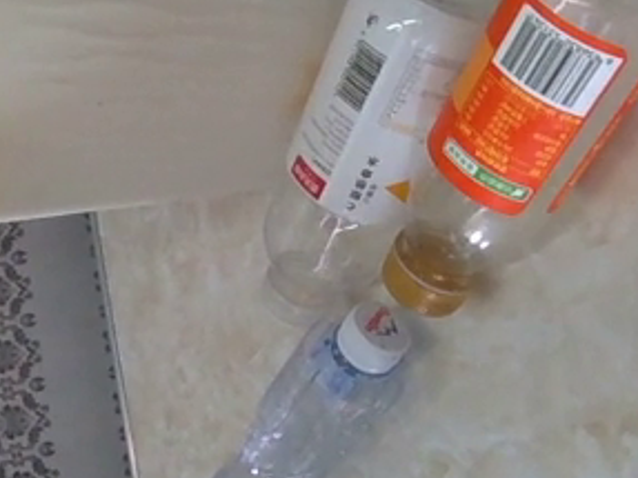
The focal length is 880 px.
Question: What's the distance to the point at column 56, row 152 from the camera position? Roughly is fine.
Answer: 0.34 meters

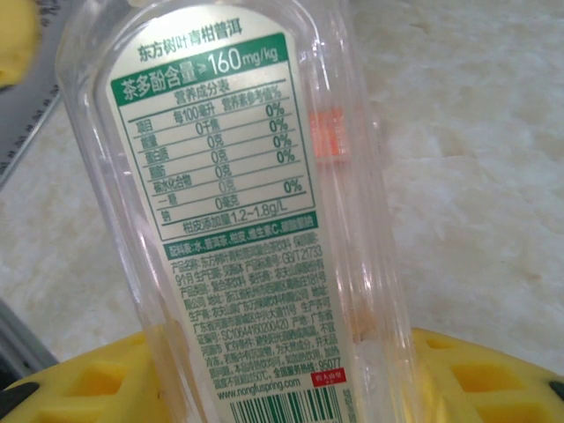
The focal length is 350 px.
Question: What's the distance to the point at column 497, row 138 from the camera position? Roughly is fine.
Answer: 0.36 meters

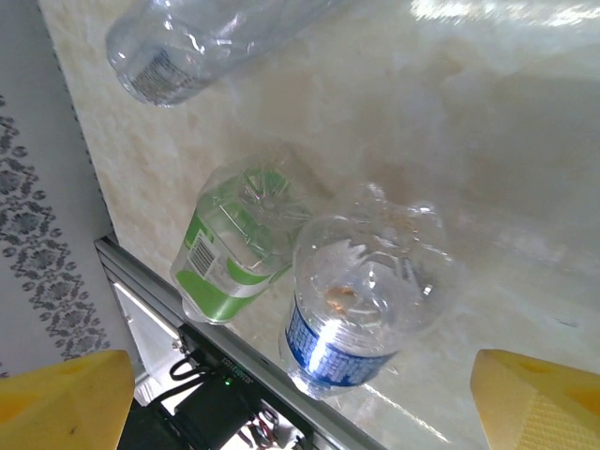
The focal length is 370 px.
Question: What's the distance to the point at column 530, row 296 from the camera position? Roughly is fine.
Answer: 0.15 meters

